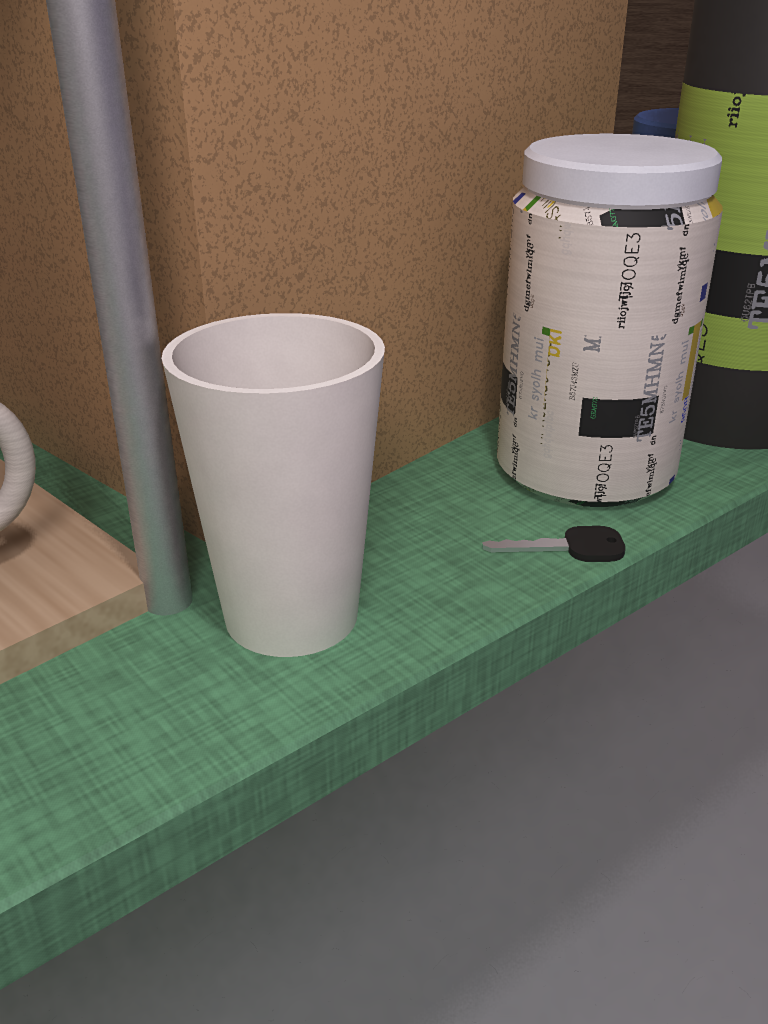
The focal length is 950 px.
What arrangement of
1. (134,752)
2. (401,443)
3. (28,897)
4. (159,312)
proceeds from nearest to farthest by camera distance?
(28,897) → (134,752) → (159,312) → (401,443)

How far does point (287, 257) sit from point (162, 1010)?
0.771 m

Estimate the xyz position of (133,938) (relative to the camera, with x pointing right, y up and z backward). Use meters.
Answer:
(-0.244, -0.416, -0.927)

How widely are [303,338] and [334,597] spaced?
87 mm

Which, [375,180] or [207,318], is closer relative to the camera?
[207,318]

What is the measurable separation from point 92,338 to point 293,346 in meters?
0.109

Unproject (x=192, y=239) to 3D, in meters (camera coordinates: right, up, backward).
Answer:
(-0.063, 0.090, -0.314)

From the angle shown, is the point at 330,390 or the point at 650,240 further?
the point at 650,240

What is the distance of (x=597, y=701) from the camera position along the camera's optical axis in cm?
121.7

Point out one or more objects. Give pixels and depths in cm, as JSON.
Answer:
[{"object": "key", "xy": [573, 542], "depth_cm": 37.7}, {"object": "cup", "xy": [280, 468], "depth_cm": 27.6}]

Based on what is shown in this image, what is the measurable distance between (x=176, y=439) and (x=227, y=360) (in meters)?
0.064

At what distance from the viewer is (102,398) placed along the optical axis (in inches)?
15.63

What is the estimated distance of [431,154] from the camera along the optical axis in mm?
381

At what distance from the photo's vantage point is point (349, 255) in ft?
1.202

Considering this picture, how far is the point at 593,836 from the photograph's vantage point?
1.031 meters

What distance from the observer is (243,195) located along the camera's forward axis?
31.9cm

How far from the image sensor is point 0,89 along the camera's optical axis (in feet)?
1.180

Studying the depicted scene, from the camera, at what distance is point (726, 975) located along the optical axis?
2.922ft
